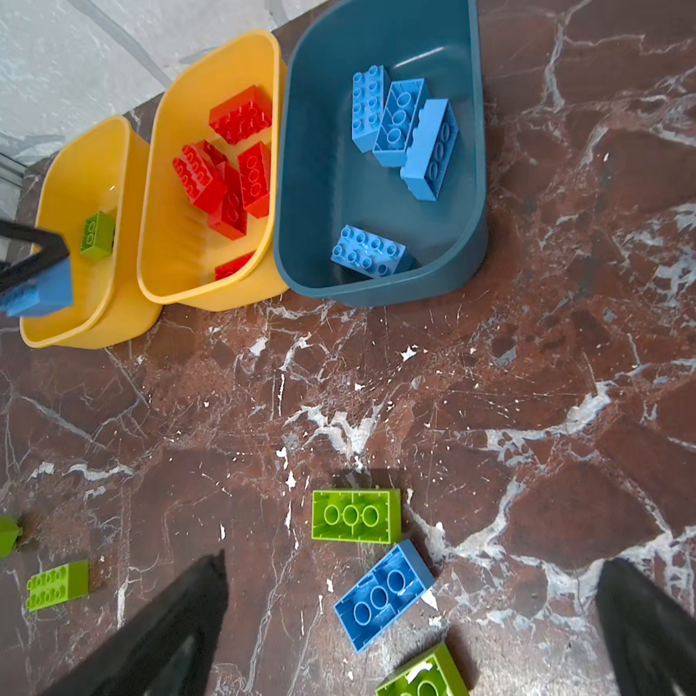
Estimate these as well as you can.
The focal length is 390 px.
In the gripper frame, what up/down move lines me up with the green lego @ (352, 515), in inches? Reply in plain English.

The up/down offset of the green lego @ (352, 515) from the tool axis, in gripper coordinates, is 5.6 in down.

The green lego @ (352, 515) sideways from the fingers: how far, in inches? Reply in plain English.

The off-center distance of the green lego @ (352, 515) from the gripper centerline is 1.4 in left.

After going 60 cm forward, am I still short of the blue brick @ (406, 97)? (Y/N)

N

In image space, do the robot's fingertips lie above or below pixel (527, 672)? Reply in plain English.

The robot's fingertips appear above pixel (527, 672) in the camera image.

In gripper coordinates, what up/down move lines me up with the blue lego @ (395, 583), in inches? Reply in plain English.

For the arm to point straight at the blue lego @ (395, 583), its up/down shift in the gripper's own frame is 6.2 in down.

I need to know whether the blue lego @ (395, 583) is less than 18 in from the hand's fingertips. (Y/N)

Y

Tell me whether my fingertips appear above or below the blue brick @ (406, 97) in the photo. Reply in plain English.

In the photo, the fingertips are below the blue brick @ (406, 97).

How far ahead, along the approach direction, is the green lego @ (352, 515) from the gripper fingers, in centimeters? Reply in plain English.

To be level with the green lego @ (352, 515), the gripper must still advance 14.3 cm.

